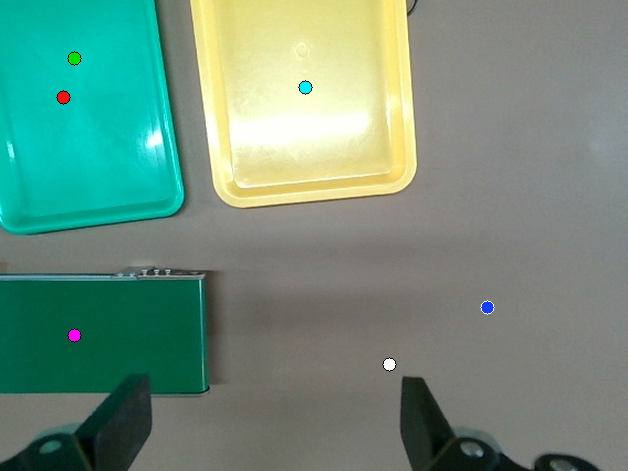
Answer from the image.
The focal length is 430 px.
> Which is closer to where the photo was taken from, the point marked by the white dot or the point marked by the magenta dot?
The point marked by the magenta dot
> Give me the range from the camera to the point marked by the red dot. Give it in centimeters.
Approximately 55.6 centimeters
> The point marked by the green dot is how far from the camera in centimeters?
Approximately 54.9 centimeters
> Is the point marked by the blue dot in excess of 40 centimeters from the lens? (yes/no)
Yes
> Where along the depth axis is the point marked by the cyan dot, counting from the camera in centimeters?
Approximately 56.0 centimeters
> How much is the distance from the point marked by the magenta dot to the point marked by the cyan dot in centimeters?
Approximately 43.4 centimeters
